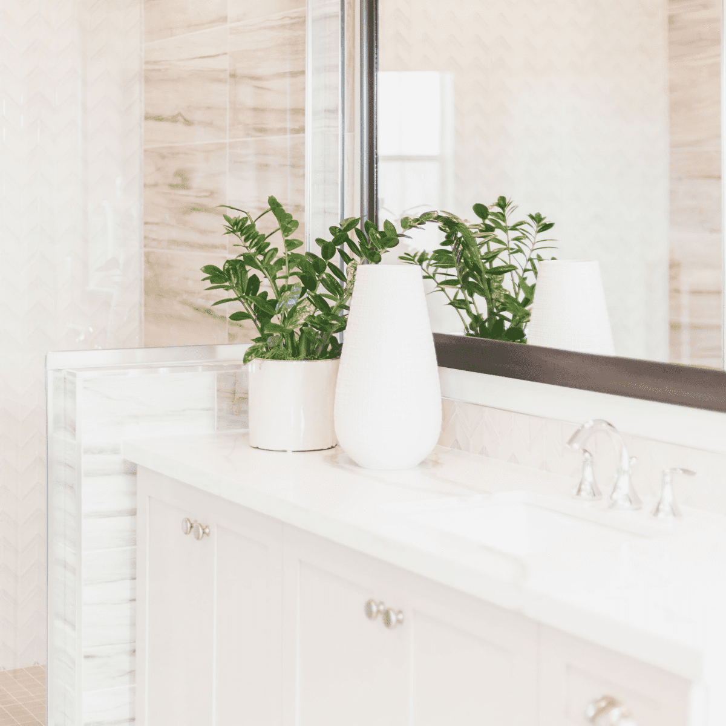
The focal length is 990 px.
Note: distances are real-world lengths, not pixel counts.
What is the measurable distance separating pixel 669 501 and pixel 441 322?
2.37 feet

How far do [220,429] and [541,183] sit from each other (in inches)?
32.6

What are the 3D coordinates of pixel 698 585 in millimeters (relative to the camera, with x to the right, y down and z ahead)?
(358, 238, 1057)

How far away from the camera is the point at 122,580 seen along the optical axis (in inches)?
77.6

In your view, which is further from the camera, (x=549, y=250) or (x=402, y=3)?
(x=402, y=3)

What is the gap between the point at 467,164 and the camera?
1858mm

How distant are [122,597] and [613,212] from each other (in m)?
1.20

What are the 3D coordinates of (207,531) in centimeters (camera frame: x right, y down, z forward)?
(-27, 29, 172)

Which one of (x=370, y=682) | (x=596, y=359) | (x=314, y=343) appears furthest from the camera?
(x=314, y=343)

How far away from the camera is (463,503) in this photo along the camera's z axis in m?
1.46

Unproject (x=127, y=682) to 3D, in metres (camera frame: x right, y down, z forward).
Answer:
(-0.47, 0.64, 1.99)

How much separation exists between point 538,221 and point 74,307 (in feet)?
4.57

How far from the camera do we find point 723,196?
136 centimetres

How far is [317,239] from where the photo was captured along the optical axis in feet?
6.23

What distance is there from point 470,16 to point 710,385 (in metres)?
0.88

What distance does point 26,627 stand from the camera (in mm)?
2729

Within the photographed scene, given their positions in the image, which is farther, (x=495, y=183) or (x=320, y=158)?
(x=320, y=158)

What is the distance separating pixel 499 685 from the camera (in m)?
1.12

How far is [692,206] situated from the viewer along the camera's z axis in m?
1.40

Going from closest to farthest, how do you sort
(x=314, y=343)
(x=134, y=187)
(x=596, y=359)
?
(x=596, y=359)
(x=314, y=343)
(x=134, y=187)

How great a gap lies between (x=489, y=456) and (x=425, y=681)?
0.63m

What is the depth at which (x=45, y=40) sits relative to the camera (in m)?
2.56

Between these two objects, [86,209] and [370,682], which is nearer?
[370,682]
